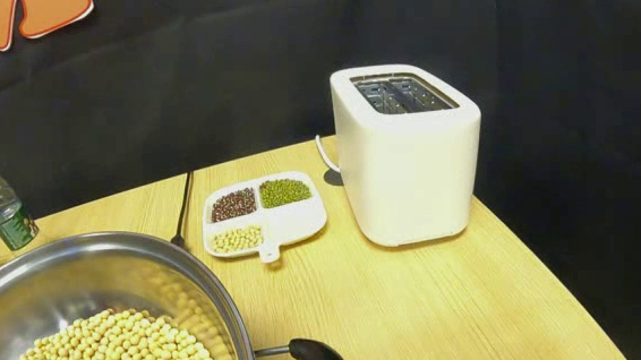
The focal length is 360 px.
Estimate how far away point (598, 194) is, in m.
0.566
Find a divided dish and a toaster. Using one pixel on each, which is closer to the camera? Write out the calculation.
Divided dish: pixel (262, 213), depth ~ 45.5 cm
Toaster: pixel (406, 150), depth ~ 27.6 cm
Compare the depths: 27.6 < 45.5
Closer: toaster
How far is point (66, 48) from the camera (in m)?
0.482
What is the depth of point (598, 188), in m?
0.563
